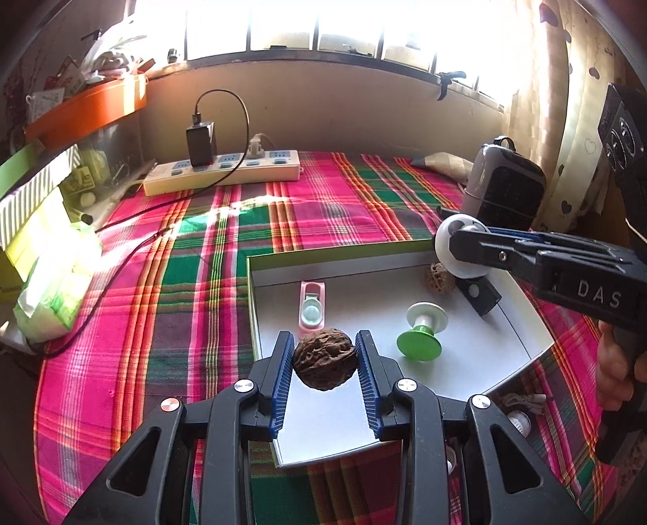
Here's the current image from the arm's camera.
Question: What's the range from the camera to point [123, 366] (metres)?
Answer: 0.139 m

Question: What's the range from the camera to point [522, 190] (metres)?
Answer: 0.226 m

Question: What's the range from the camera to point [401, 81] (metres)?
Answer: 0.406 m

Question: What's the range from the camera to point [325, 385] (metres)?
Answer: 0.105 m

